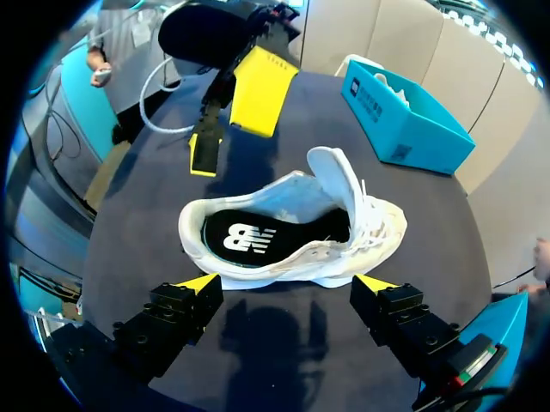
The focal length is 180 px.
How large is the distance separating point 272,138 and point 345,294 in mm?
320

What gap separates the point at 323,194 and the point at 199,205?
11.8 centimetres

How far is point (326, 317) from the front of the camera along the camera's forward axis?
0.203 meters

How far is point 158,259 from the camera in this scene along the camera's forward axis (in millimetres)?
218

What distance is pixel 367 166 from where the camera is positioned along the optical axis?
0.342 m

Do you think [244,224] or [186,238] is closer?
[186,238]

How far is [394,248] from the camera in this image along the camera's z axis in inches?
7.98

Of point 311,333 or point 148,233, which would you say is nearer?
point 311,333

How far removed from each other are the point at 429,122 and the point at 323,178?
0.970 ft

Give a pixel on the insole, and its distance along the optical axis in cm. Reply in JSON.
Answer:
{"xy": [249, 236], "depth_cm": 18.1}

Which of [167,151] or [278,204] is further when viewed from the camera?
[167,151]

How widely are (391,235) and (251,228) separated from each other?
6.52 inches

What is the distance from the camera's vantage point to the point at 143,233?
234 millimetres

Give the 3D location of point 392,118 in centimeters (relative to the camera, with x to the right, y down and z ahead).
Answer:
(21.2, -18.7, 28.7)

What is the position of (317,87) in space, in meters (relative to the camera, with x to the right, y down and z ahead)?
(0.107, -0.444, 0.532)

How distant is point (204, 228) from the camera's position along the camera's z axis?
15.5 cm

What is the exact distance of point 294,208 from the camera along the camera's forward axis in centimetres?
19.7

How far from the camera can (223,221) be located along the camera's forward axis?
172 mm
